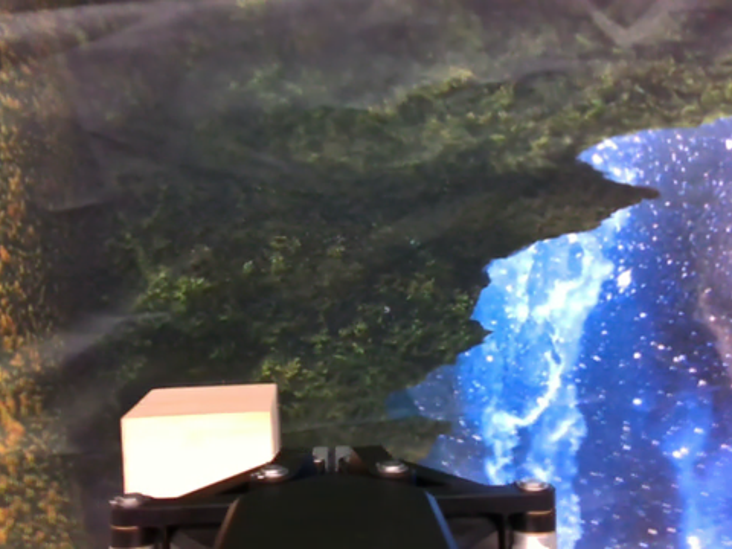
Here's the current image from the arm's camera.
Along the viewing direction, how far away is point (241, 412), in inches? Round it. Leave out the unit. 11
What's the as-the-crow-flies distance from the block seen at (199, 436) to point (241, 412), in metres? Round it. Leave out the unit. 0.02
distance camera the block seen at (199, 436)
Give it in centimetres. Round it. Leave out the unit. 28
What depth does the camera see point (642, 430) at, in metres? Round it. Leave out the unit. 0.35
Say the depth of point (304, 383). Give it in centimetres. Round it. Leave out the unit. 34
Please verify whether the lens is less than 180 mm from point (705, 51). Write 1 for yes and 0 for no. 0
